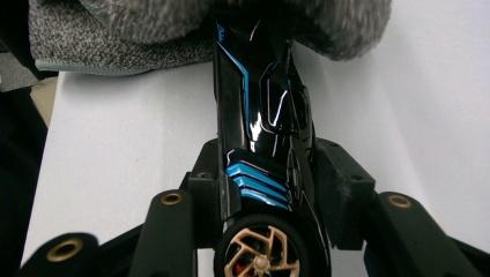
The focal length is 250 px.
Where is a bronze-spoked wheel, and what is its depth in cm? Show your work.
Position in the image: (260, 249)
Edges: (217, 245), (305, 245)
Apparent size = 305 − 217 = 88 px
True size ≈ 2.2 cm
Depth = focal length × true size / apparent size = 250 × 2.2 / 88 = 6.2 cm
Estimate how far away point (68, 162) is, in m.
0.14
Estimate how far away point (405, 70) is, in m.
0.16
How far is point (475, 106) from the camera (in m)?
0.15
